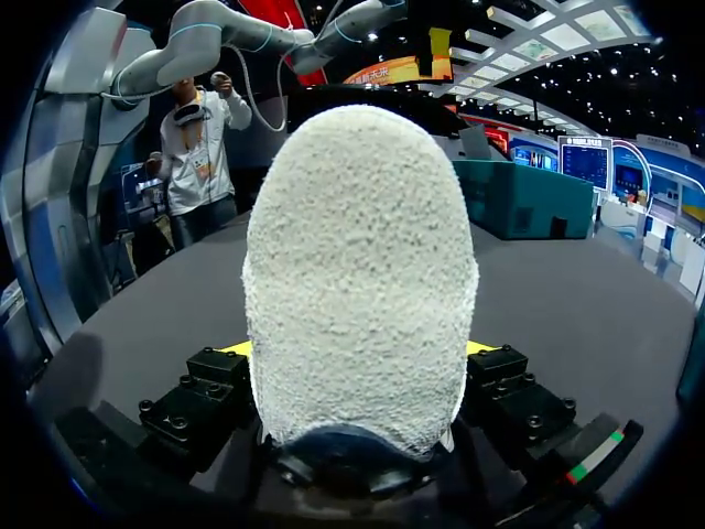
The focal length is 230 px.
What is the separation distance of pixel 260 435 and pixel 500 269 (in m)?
0.30

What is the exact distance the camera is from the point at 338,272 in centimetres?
5.1

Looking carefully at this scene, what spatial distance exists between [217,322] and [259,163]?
2.69 meters

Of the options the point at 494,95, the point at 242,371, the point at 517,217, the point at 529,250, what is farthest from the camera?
the point at 494,95

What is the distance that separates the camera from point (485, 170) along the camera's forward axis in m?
0.41

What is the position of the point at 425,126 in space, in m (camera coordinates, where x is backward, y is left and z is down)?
(-2.288, -0.805, -1.460)

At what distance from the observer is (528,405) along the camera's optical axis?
0.04 m

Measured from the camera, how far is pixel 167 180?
857 millimetres

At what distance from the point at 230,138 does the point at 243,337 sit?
2979 millimetres

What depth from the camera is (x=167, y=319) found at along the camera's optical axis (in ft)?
0.56

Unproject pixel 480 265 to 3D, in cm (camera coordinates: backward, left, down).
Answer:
(-27.3, -16.4, 1.4)

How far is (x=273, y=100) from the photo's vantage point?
7.024 feet

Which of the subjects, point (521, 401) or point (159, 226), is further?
point (159, 226)

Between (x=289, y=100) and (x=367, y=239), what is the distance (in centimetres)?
286.0

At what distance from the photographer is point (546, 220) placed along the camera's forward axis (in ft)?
1.13

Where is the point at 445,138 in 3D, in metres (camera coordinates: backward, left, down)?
(-2.303, -1.040, -1.334)

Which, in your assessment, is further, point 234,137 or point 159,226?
point 234,137

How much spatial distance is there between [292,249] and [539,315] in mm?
223

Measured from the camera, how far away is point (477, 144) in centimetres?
72.3

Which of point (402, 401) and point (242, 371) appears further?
point (242, 371)

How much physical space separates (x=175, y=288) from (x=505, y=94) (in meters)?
7.80

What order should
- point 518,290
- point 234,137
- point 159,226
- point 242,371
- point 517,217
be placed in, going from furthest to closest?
point 234,137 → point 159,226 → point 517,217 → point 518,290 → point 242,371

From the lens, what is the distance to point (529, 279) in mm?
226
